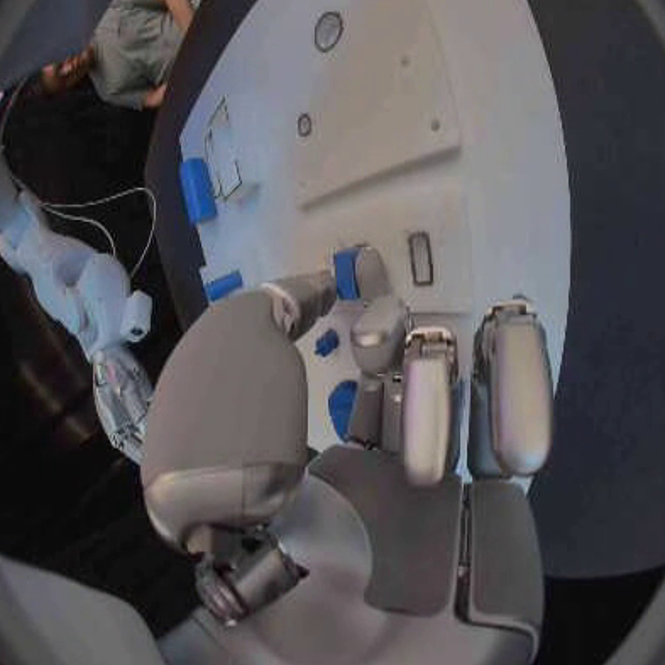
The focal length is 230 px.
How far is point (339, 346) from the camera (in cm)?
18.7
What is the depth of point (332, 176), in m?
0.132
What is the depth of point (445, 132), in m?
0.088
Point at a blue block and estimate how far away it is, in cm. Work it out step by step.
Location: (197, 186)
Edges: (192, 160), (204, 221)
Apparent size = √((204 − 192)² + (221 − 160)²) = 62 px
Real size ≈ 6.2 cm
Distance = focal length × real size / apparent size = 230 × 6.2 / 62 = 23.0 cm
